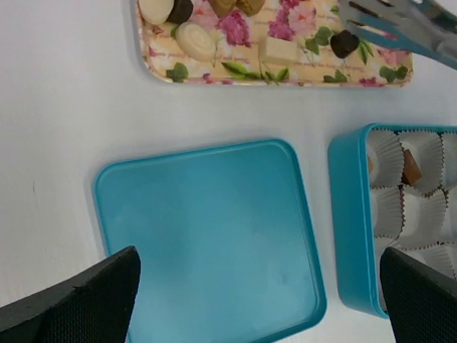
If the robot's leftward approach in the camera view was meant to end in line with the chocolate seen at (183,6), which error did it make, stopped short or overshot? Answer: Stopped short.
In an unaltered print of this photo, which half, right or left, should you tell a friend to check for the part of the flowered tray seen at (308,23)? Answer: Right.
If a hook dragged the flowered tray seen at (308,23) horizontally until it reached the nearer side edge of the picture, would it move right or left? Answer: Right.
